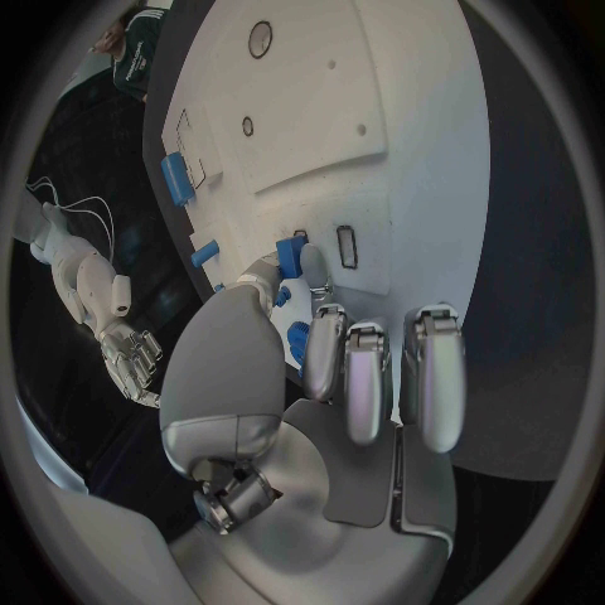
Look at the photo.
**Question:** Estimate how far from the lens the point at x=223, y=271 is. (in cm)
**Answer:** 23.5

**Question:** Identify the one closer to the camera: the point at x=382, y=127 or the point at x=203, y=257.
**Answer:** point at x=382, y=127

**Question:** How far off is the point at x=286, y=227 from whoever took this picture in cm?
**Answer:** 12.7

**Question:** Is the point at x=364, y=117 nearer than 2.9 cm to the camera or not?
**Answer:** No.

